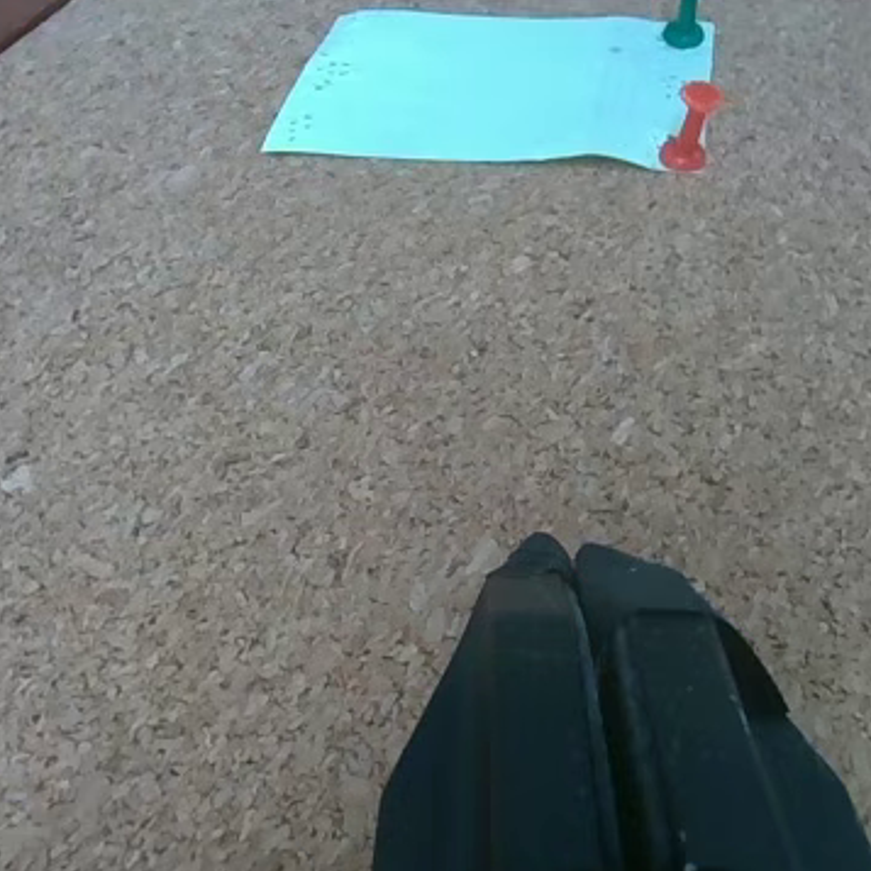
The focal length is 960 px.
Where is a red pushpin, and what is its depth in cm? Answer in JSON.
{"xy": [689, 125], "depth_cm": 15.1}
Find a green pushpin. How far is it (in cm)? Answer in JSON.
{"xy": [689, 6], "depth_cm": 17.8}
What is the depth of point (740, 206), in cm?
14.7
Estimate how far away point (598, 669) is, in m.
0.07
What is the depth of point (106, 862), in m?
0.09
